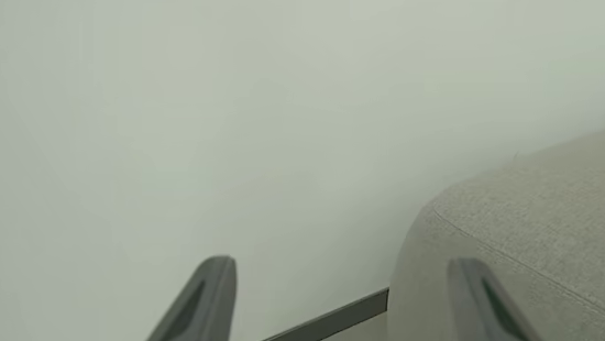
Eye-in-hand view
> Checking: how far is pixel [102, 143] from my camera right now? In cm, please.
Around 63 centimetres.
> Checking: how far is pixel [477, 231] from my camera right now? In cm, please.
Around 51 centimetres.
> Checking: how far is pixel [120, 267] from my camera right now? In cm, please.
Around 69 centimetres.
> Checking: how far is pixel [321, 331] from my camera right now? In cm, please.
Around 88 centimetres.
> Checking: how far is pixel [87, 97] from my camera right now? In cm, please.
Around 61 centimetres.
